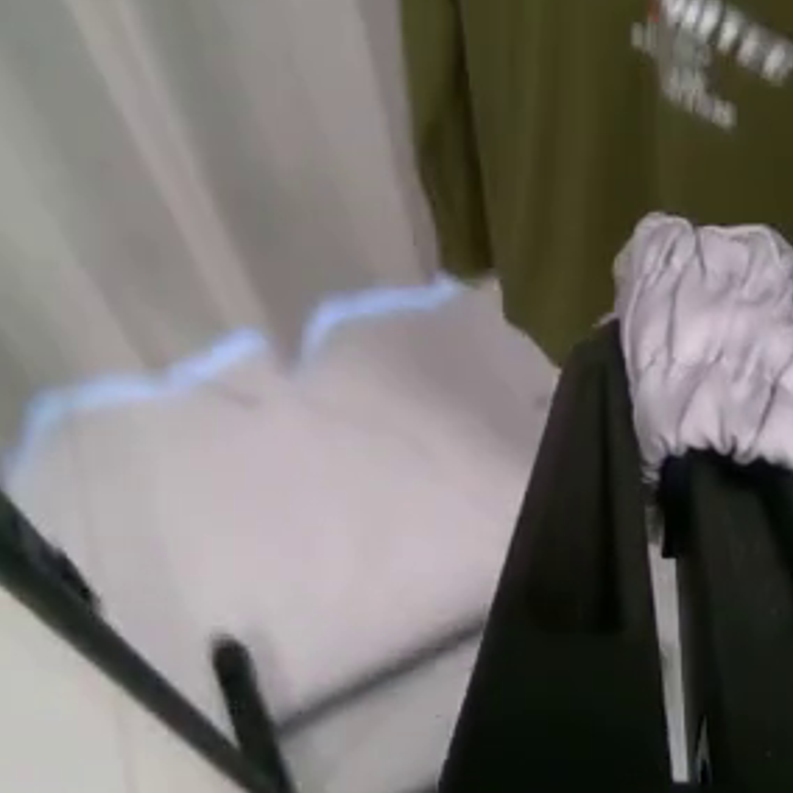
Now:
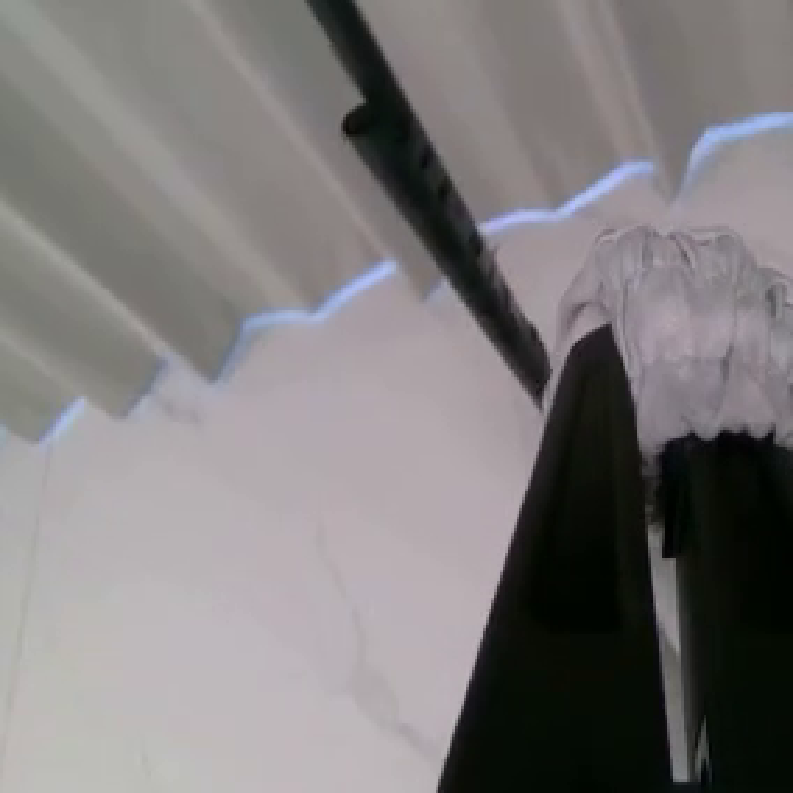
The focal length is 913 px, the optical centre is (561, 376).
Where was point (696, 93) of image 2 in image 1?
[310, 270]
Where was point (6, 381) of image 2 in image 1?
out of view
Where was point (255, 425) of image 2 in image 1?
out of view
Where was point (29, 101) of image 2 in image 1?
out of view
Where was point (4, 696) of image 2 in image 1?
out of view
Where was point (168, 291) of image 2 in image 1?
out of view
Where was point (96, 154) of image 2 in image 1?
out of view
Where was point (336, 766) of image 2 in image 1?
out of view
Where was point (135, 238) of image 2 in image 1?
out of view
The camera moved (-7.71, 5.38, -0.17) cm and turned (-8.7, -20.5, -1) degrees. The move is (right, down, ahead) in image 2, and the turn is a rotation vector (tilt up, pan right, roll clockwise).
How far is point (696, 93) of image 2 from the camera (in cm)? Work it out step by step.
Match in image 1: (310, 270)
Lens distortion: small
With the camera's turn undone = (310, 270) rotated by (8.7, 20.5, 1) degrees = (644, 129)
Disparity in x = 644 - 696 = -52 px
Pixels from centre = 644 - 561 = 83 px
Depth = (focal length · move right - pixels from centre · move ahead) / disparity = (913 · (-7.71) - 83 · (-0.17)) / (-52) = (-7039.23 - (-14.11)) / (-52) = -7025.12 / (-52) = 135.1 cm
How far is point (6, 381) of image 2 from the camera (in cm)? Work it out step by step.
Match in image 1: out of view, so can't triangulate
Depth by eye ≈ 142.2 cm
